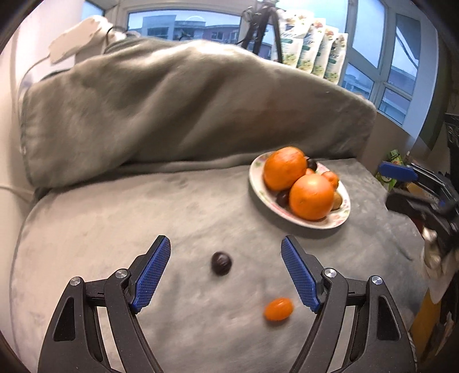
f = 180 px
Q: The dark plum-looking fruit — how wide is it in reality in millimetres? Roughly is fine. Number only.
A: 22
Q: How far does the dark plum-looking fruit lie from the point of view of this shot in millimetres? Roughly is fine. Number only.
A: 166
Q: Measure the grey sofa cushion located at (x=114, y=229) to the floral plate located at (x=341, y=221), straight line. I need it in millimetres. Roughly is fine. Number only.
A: 308
